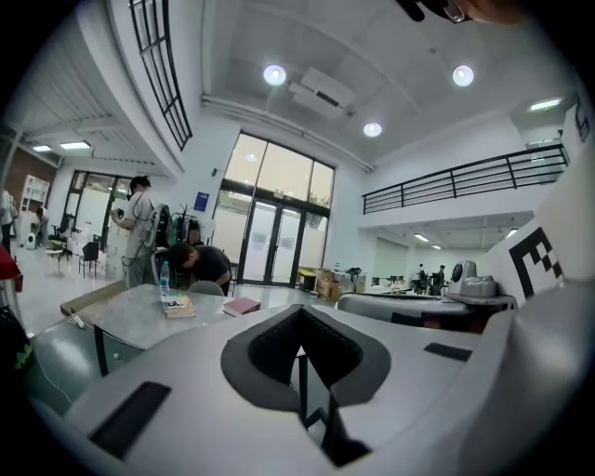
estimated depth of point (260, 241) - 13 ft.
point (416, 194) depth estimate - 11 ft.
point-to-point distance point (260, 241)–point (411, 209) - 15 ft.
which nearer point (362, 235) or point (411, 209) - Point (411, 209).
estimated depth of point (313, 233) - 15 ft.
